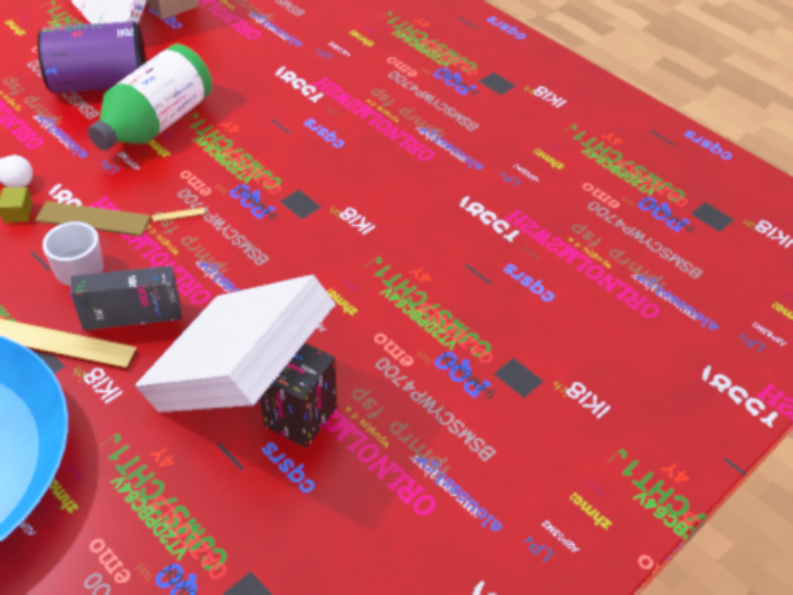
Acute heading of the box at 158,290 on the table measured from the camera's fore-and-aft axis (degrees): 79
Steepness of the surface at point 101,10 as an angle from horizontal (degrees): 57
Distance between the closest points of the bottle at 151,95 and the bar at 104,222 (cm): 7.0
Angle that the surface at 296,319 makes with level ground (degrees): 50
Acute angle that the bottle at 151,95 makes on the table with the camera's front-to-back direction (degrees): 32
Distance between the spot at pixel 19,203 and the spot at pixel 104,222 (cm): 8.5
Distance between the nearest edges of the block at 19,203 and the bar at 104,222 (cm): 0.9
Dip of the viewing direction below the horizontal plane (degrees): 49
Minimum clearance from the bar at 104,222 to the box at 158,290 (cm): 9.3
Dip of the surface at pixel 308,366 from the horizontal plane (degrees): 0
